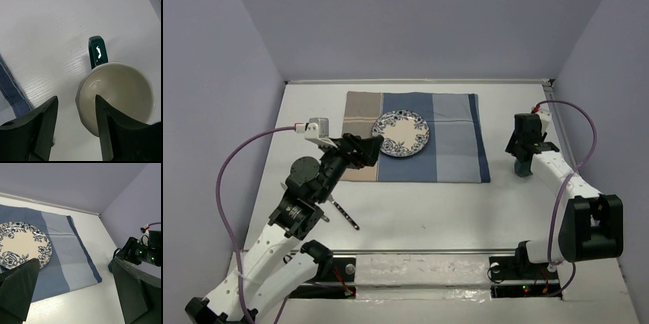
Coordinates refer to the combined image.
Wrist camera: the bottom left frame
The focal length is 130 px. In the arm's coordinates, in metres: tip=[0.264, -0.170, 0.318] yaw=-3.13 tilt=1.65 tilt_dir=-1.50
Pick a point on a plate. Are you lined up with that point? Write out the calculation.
Plate: pixel (17, 243)
Spot straight below the gripper: (14, 322)
Gap right in the picture ~ -0.071 m, ignoring height (the point only appears right of the landing spot because of the viewpoint)
Gap up in the picture ~ 0.237 m
Picture right, in the arm's axes = (cos(yaw), sin(yaw)) = (cos(-3.13), sin(-3.13)) = (-1.000, -0.012)
Picture up, in the arm's axes = (-sin(yaw), cos(yaw)) = (0.012, -1.000)
Move = gap right * picture right + gap up * picture up = -0.071 * (-1.000, -0.012) + 0.237 * (0.012, -1.000) = (0.074, -0.236) m
Target = tip + move = (0.264, -0.170) + (0.074, -0.236) = (0.338, -0.406) m
Length of the move = sqrt(0.074**2 + (-0.236)**2) = 0.247 m
Lined up (within 0.02 m)? 0.247 >= 0.02, so no
